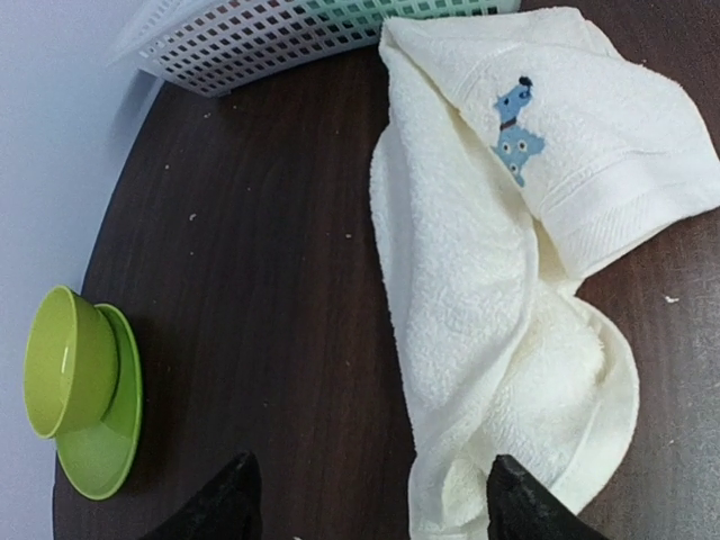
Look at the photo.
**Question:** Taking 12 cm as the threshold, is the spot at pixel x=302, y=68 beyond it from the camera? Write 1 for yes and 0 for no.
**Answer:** 1

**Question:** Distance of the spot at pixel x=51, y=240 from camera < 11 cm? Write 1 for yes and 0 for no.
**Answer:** 0

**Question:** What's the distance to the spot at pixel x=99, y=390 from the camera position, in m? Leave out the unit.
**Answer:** 0.203

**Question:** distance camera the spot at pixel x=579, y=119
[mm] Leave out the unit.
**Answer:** 120

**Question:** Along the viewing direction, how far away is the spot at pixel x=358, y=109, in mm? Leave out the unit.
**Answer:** 229

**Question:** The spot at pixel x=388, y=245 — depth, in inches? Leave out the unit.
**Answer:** 6.7

